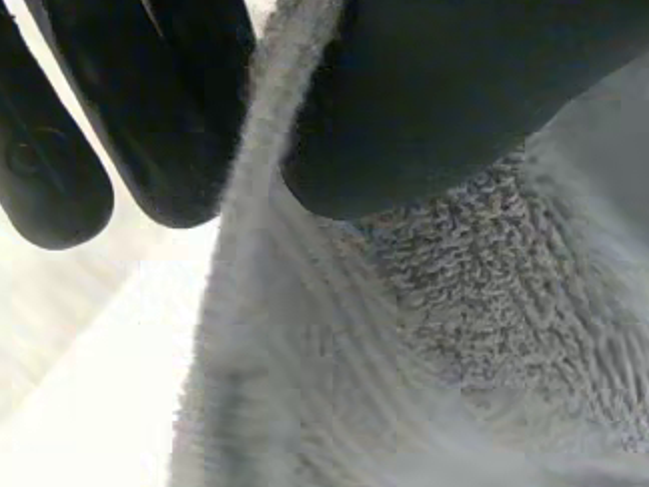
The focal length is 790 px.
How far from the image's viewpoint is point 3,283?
65.0 centimetres

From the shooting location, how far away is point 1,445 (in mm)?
669

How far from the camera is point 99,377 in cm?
70.3

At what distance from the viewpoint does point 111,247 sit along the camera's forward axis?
692 millimetres

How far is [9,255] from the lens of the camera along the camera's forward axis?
2.129ft
